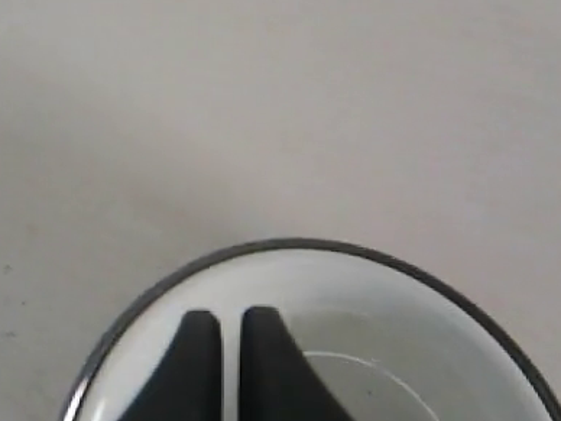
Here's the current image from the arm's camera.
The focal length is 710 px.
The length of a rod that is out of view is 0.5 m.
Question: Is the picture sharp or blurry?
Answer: The picture is rather soft and blurry.

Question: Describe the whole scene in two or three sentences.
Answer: A round white dish with a dark rim sits on a pale, plain surface, and its lower part is cut off by the bottom of the photo. Two dark gripper fingers reach up from the bottom edge in front of the dish. The rest of the surface is mostly bare, with a few small dark specks on the left.

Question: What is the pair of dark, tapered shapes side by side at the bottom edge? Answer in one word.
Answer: Gripper

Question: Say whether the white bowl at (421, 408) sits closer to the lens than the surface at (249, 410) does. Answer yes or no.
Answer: No.

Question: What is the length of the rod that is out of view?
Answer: The rod is 0.5 m long.

